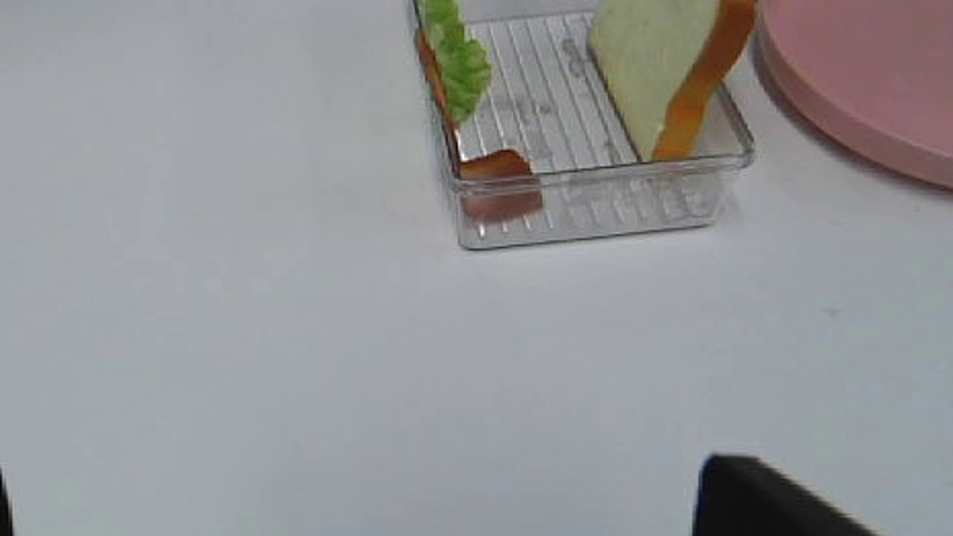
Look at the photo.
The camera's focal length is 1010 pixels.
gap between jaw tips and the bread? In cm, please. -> 40.1
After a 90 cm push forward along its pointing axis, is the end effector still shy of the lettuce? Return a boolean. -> False
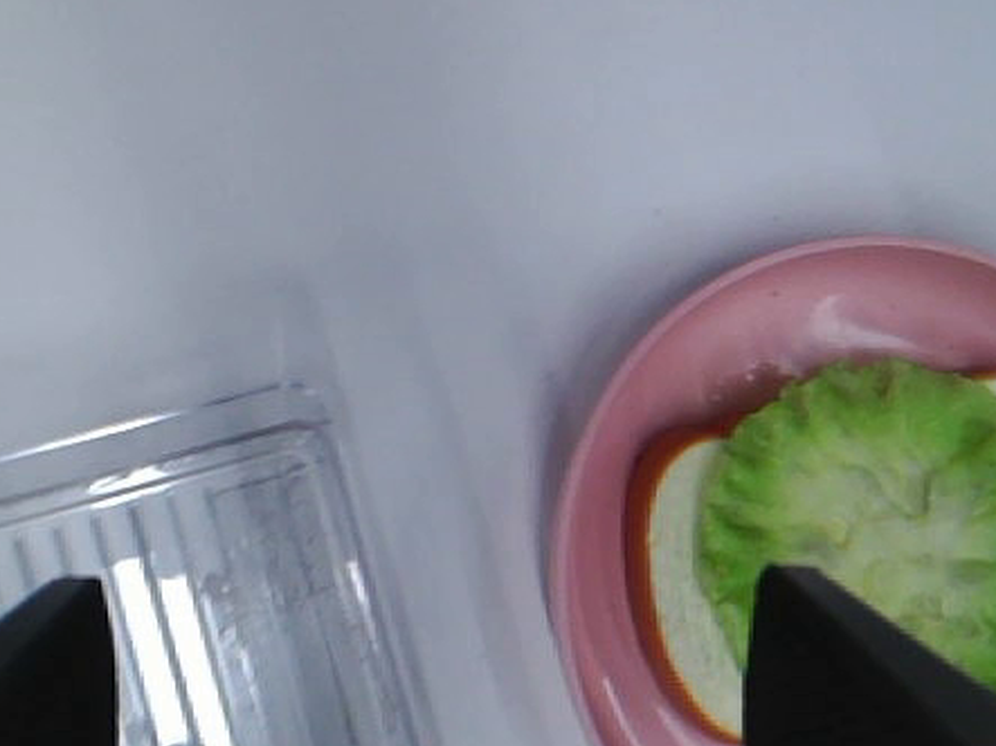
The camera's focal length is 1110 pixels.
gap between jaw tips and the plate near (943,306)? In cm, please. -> 28.3
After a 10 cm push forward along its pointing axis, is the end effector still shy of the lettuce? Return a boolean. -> True
